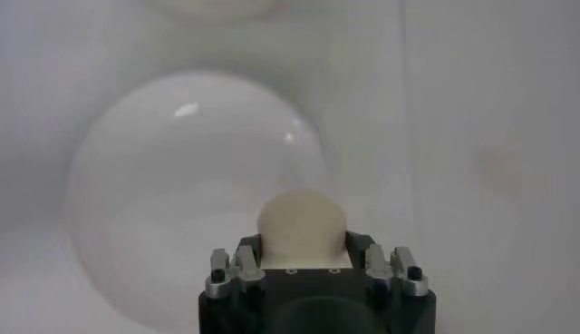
(1) Would you say the plate @ x=173, y=181 or the surface at x=447, y=32 is farther from the camera?
Solution: The surface at x=447, y=32
(2) Depth to the surface at x=48, y=290, please.
Solution: 12.3 inches
(3) Compare the depth of the surface at x=543, y=163 and the surface at x=440, y=276. Which is farther?
Solution: The surface at x=543, y=163
(4) What's the depth of the surface at x=480, y=18 in this frame?
Solution: 21.4 inches
